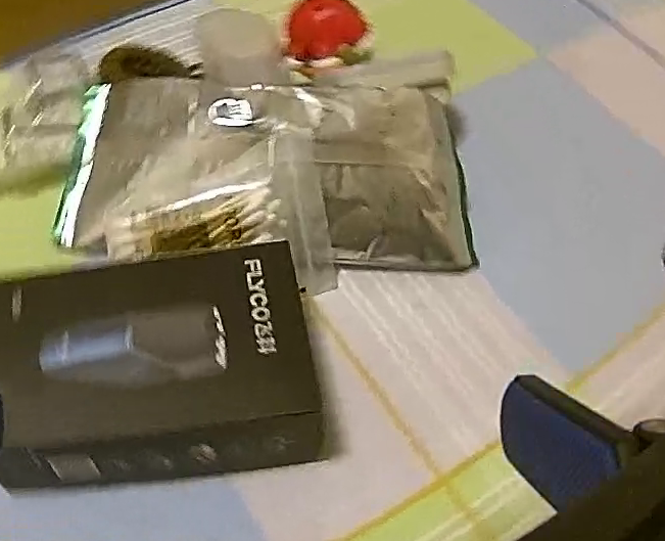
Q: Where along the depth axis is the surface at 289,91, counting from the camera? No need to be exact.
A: 34 centimeters
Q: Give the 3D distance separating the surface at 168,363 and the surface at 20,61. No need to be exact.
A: 28 centimeters
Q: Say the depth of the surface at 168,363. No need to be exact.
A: 27 centimeters
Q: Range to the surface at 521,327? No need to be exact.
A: 34 centimeters
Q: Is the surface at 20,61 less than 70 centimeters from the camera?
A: yep
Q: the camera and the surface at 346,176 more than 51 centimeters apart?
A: nope
